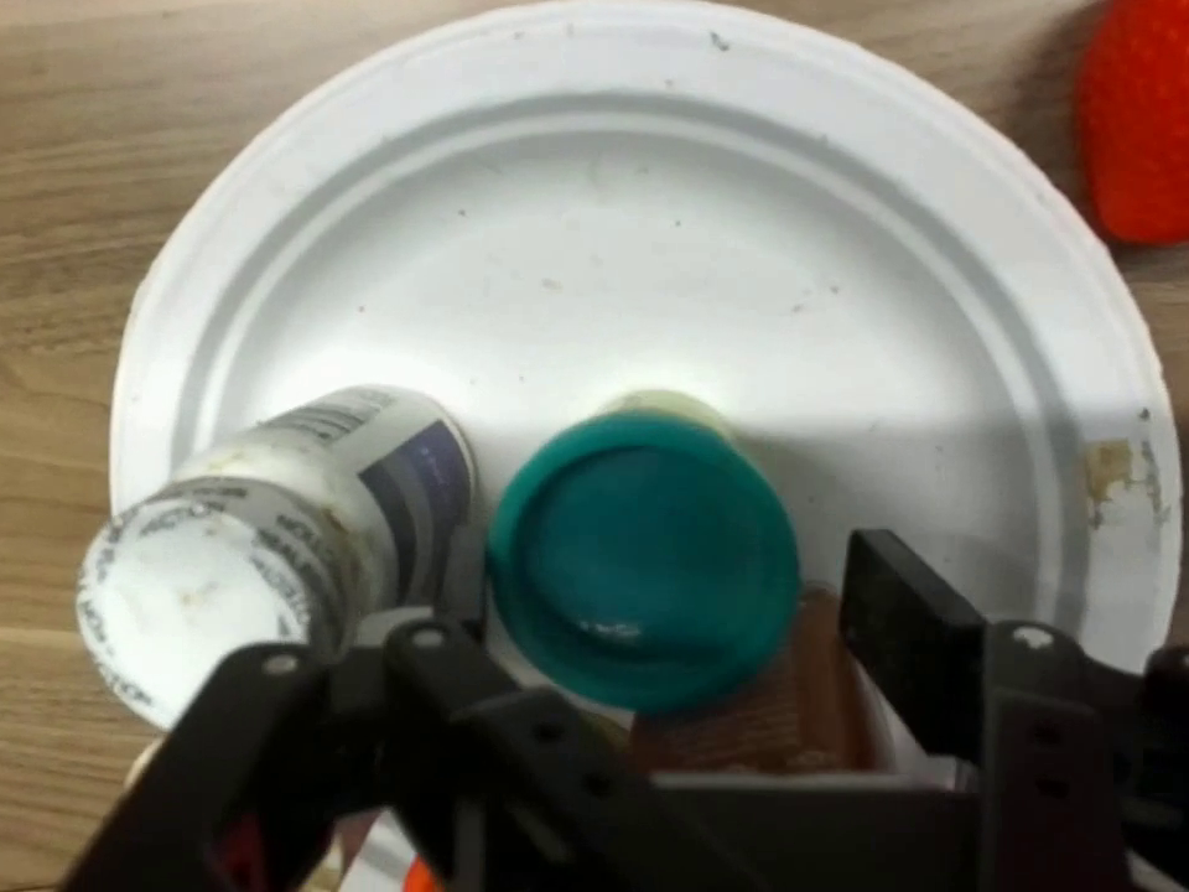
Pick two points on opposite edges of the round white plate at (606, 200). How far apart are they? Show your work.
Real size ≈ 18.5 cm
Edge pixels: (184, 220), (1159, 374)
Size in the image = √((1159 - 184)² + (374 - 220)²) = 987 px
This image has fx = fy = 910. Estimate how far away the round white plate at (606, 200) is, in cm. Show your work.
Distance = focal length × real size / size in the image = 910 × 18.5 / 987 = 17.1 cm
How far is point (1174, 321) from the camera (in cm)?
17.0
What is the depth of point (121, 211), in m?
0.214
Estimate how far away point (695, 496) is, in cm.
14.5
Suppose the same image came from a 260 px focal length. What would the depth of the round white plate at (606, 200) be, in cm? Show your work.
Distance = focal length × real size / size in the image = 260 × 18.5 / 987 = 4.9 cm
